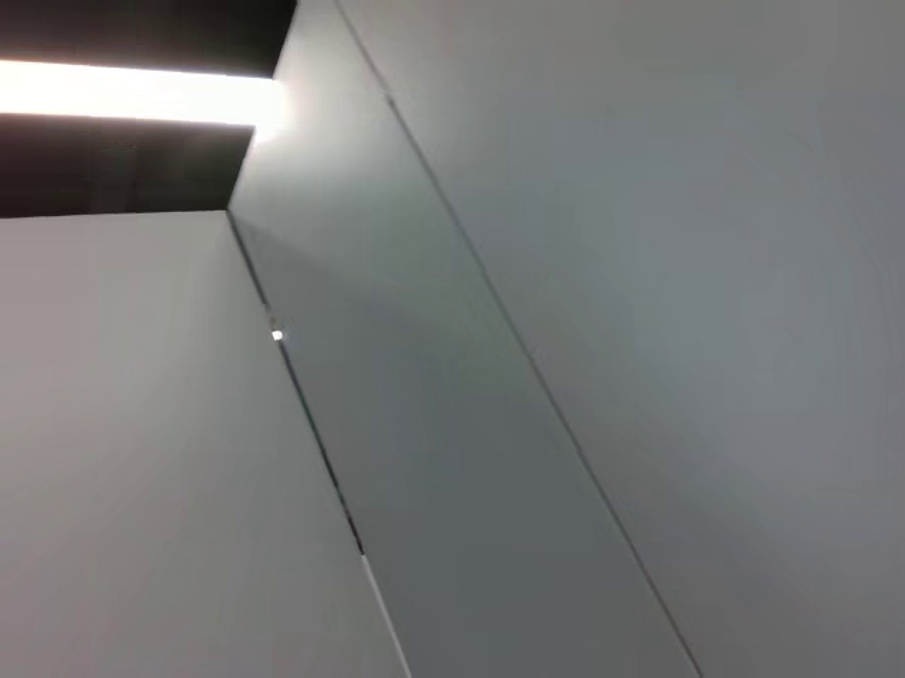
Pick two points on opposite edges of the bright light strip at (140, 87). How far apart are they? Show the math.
Real size ≈ 5.7 cm
Edges: (139, 119), (142, 70)
Size in the image = √((142 - 139)² + (119 - 70)²) = 49 px
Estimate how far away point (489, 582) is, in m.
0.836
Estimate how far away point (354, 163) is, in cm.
93.4
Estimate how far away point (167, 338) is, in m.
1.086
